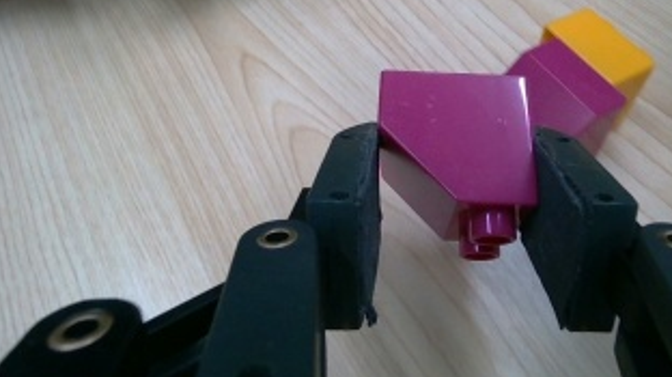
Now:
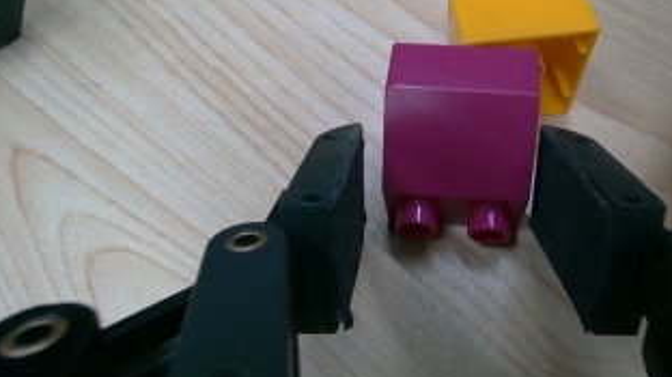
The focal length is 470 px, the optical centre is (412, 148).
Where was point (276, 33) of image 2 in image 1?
[432, 14]
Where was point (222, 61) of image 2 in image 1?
[391, 25]
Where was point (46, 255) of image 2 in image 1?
[263, 122]
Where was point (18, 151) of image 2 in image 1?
[245, 56]
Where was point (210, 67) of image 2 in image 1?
[381, 28]
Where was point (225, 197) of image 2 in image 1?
hidden
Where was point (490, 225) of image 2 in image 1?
moved
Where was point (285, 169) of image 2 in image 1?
hidden
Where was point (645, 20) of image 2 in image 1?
out of view
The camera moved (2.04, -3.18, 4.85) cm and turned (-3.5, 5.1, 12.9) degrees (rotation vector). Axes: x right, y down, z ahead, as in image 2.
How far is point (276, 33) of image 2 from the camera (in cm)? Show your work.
Match in image 1: (432, 14)
Lens distortion: small
Corrected for the turn = (432, 14) rotated by (3.5, -5.1, -12.9) degrees = (356, -14)
Disparity in x = 356 − 276 = 80 px
Pixels from centre = 356 − 412 = -56 px
Depth = (focal length × move right − pixels from centre × move ahead) ÷ disparity = (470 × 2.04 − (-56) × 4.85) ÷ 80 = (958.8 − (-271.6)) ÷ 80 = 1230.4 ÷ 80 = 15.4 cm
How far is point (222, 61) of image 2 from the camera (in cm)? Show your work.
Match in image 1: (391, 25)
Lens distortion: small
Corrected for the turn = (391, 25) rotated by (3.5, -5.1, -12.9) degrees = (317, 5)
Disparity in x = 317 − 222 = 95 px
Pixels from centre = 317 − 412 = -95 px
Depth = (focal length × move right − pixels from centre × move ahead) ÷ disparity = (470 × 2.04 − (-95) × 4.85) ÷ 95 = (958.8 − (-460.75)) ÷ 95 = 1419.55 ÷ 95 = 14.9 cm
